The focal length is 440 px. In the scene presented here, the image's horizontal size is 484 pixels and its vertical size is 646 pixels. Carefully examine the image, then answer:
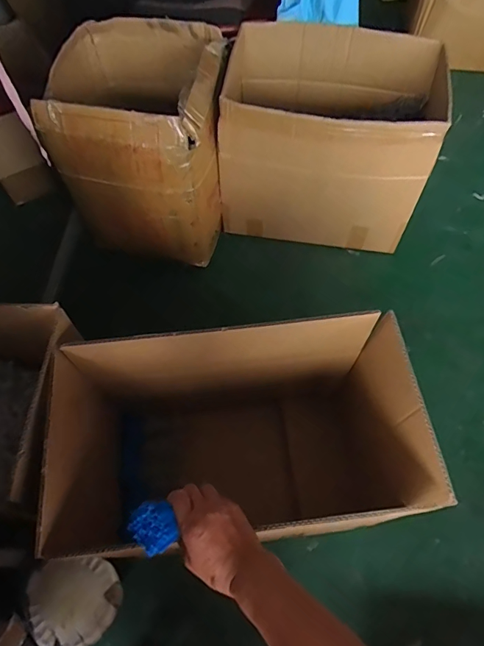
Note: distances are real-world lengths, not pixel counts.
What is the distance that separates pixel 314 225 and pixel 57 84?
727mm

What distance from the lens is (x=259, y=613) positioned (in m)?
0.442

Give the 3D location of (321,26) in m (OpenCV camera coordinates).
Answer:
(0.201, -0.752, 1.116)

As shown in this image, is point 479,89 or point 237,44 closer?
point 237,44

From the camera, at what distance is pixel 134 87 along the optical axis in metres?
1.171

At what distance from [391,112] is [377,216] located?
0.295 metres

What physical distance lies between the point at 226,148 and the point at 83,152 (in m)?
0.331

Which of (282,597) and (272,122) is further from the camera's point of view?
(272,122)

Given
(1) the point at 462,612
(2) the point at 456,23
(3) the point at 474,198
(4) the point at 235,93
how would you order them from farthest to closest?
(2) the point at 456,23
(3) the point at 474,198
(4) the point at 235,93
(1) the point at 462,612

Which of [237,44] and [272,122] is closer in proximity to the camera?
[272,122]

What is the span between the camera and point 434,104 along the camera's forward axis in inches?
47.38

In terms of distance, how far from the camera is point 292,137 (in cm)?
99.8

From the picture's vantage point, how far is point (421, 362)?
3.794 feet

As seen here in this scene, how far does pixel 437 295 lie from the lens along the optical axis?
4.109 ft

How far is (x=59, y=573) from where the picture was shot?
80.3 centimetres

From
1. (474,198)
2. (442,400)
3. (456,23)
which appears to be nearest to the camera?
(442,400)

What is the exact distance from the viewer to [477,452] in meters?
1.058

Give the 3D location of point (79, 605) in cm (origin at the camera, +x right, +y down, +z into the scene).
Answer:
(-29.0, 50.4, 78.3)

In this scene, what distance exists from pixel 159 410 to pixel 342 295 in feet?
2.025

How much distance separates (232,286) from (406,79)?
0.720 m

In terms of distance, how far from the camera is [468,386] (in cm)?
112.7

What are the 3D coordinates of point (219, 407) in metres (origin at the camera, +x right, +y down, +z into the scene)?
(-0.054, 0.204, 1.065)

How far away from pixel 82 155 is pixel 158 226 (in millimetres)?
256
